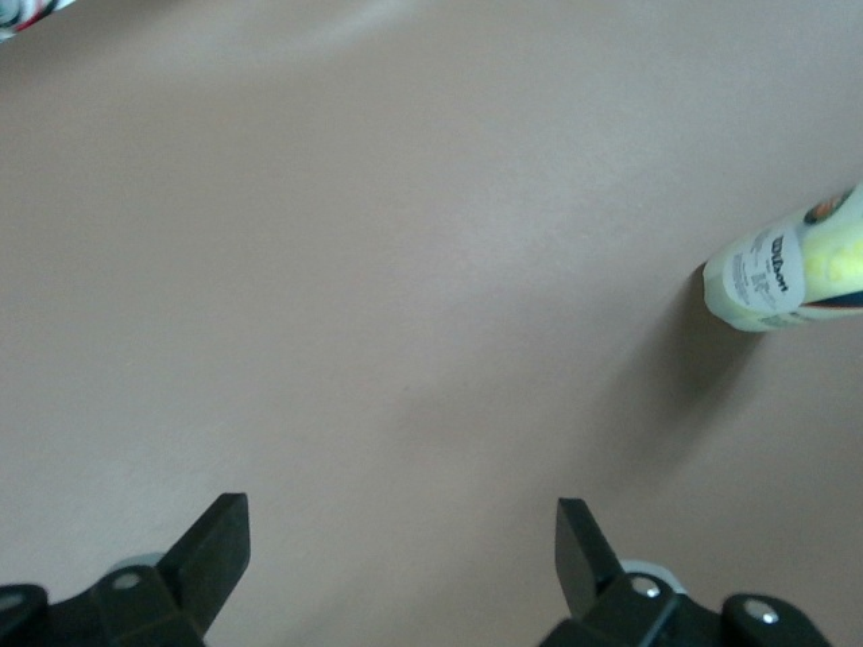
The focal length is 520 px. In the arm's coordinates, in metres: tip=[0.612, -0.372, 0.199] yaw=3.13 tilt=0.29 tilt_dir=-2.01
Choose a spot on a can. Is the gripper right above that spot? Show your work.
Can: at (782, 270)
Going straight down, the gripper lands at: (386, 471)
Error right in the picture: about 0.247 m
Error up in the picture: about 0.122 m
Picture right, in the arm's axes = (cos(yaw), sin(yaw)) = (cos(3.13), sin(3.13)) = (-1.000, 0.012)
Picture up, in the arm's axes = (-sin(yaw), cos(yaw)) = (-0.012, -1.000)
Move = error right * picture right + error up * picture up = 0.247 * (-1.000, 0.012) + 0.122 * (-0.012, -1.000) = (-0.248, -0.119) m
Target = tip + move = (0.612, -0.372) + (-0.248, -0.119) = (0.364, -0.491) m
Distance to move = sqrt((-0.248)^2 + (-0.119)^2) = 0.275 m
Lined up (within 0.02 m)? 0.275 >= 0.02, so no
